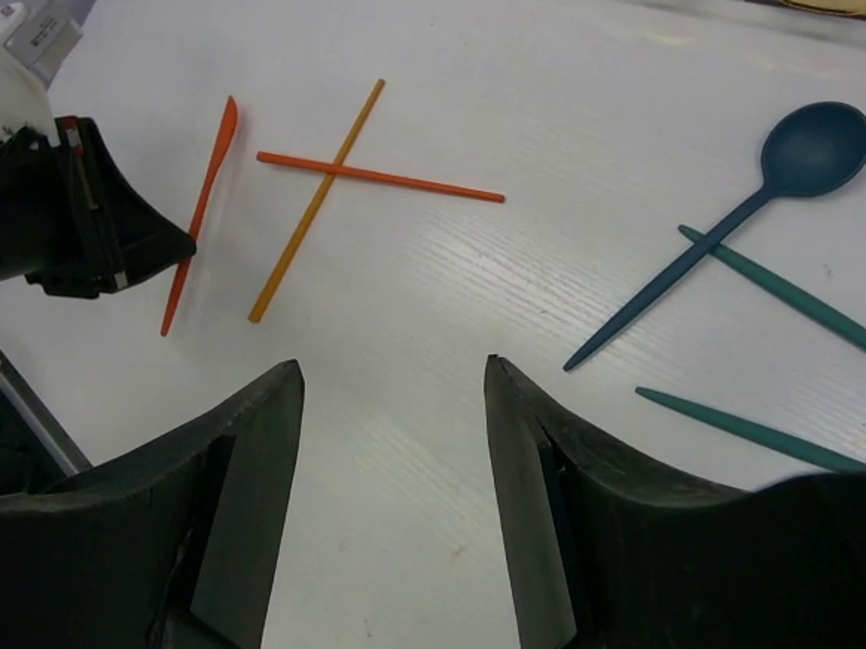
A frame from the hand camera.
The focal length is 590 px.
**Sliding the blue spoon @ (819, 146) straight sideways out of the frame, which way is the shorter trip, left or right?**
right

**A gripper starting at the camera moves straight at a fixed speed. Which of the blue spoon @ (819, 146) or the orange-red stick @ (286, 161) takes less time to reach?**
the blue spoon

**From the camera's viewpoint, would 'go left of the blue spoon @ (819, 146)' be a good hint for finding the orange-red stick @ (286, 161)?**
yes

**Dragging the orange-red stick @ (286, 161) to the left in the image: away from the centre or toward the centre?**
away from the centre

